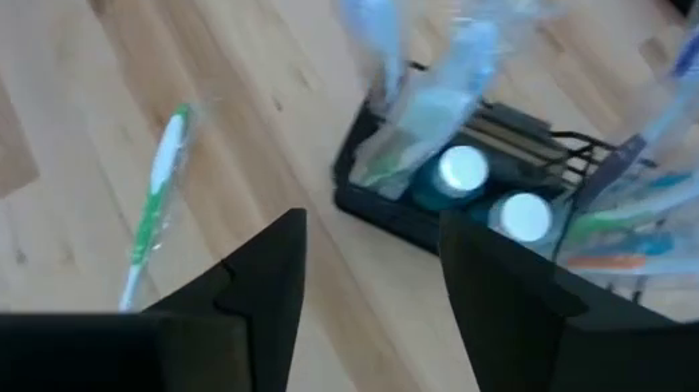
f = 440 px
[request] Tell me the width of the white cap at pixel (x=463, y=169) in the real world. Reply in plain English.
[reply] To fit around the white cap at pixel (x=463, y=169), the fingers should spread 0.9 in.
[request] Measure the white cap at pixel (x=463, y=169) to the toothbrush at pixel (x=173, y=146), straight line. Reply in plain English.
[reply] The Euclidean distance from the white cap at pixel (x=463, y=169) to the toothbrush at pixel (x=173, y=146) measures 8.2 in.
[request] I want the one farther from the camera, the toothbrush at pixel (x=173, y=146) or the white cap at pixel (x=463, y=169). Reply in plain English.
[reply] Between the toothbrush at pixel (x=173, y=146) and the white cap at pixel (x=463, y=169), the object deeper in the scene is the toothbrush.
